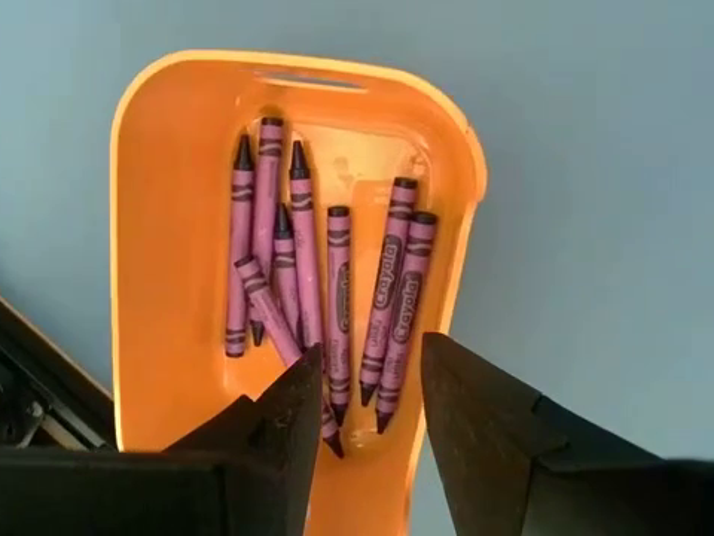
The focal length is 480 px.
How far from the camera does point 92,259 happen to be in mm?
222

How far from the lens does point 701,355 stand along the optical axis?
168 millimetres

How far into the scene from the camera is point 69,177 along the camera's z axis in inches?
8.37

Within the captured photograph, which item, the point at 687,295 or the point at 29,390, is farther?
the point at 29,390

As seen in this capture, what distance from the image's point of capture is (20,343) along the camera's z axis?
238mm

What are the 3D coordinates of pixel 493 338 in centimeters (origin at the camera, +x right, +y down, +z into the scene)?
(5.0, 2.6, 18.4)

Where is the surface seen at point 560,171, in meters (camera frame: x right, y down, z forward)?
(0.066, -0.031, 0.163)

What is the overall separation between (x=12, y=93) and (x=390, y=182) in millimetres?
181

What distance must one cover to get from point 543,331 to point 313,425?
123 millimetres

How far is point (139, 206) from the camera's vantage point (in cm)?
14.1

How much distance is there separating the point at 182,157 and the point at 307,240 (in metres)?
0.05

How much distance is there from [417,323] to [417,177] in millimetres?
51

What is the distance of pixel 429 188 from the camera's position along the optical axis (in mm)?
168

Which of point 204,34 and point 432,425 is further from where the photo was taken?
point 204,34

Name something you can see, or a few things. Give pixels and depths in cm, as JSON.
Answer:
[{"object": "orange tray", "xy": [155, 224], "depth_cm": 15.1}]

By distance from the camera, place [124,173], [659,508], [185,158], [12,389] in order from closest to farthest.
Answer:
1. [659,508]
2. [124,173]
3. [185,158]
4. [12,389]

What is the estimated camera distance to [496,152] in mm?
167

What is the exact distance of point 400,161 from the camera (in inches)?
6.66
